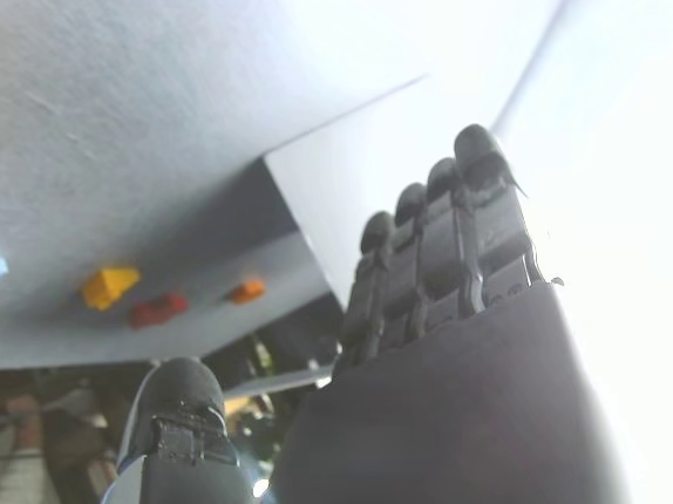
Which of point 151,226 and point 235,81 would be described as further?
point 151,226

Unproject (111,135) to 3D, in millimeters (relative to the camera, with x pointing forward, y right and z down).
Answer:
(211, -113, -59)

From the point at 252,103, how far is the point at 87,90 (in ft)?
0.270

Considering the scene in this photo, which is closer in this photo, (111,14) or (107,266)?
(111,14)

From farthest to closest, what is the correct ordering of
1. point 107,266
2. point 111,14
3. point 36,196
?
1. point 107,266
2. point 36,196
3. point 111,14

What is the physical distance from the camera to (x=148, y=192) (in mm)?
267

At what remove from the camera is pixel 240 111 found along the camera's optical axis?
0.238 metres

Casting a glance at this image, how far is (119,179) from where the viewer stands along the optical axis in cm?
24.3

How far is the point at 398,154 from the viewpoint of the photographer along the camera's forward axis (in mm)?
278

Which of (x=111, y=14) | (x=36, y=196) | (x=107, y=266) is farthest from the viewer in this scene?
(x=107, y=266)

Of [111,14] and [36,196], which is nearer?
[111,14]

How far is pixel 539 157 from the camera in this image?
417 millimetres

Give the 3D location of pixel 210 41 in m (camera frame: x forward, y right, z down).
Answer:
(0.188, -0.056, -0.095)

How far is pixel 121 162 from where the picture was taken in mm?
231

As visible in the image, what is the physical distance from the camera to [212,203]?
12.40 inches

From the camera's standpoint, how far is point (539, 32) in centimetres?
31.7

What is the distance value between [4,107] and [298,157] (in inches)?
6.11

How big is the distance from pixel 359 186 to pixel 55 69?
0.167 m

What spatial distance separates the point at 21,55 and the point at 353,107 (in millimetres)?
184

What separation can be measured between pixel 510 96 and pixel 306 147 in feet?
0.800

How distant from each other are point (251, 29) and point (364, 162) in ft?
0.366

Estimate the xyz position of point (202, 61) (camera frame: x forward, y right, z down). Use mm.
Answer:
(195, -63, -90)

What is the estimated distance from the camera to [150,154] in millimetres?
235
